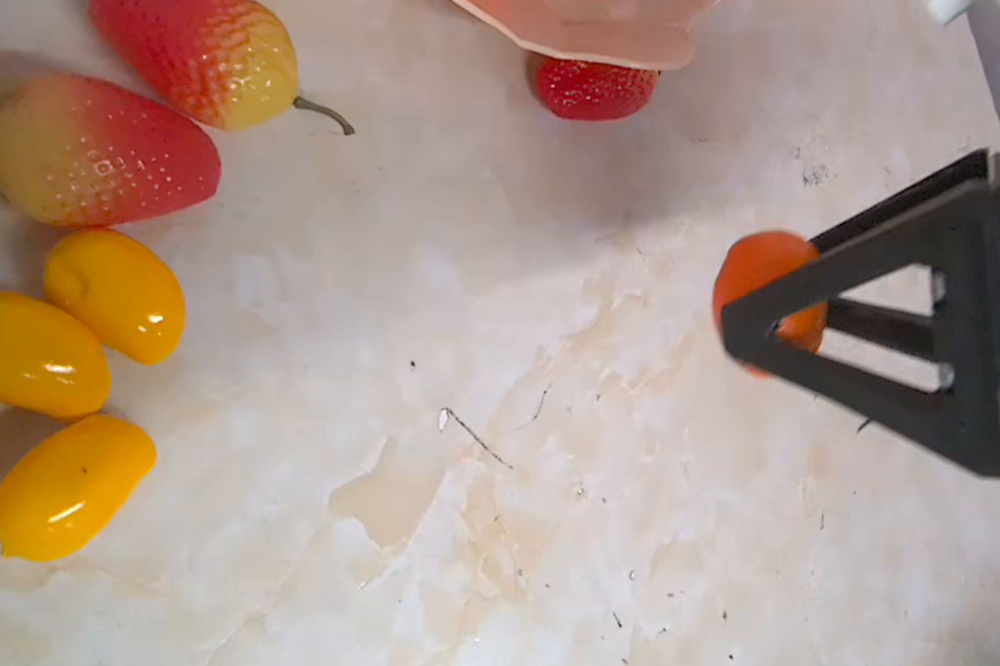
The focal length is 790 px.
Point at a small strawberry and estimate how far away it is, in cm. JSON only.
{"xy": [88, 155], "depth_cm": 20.2}
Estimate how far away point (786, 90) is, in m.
0.448
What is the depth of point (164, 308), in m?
0.214
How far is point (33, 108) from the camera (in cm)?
19.8
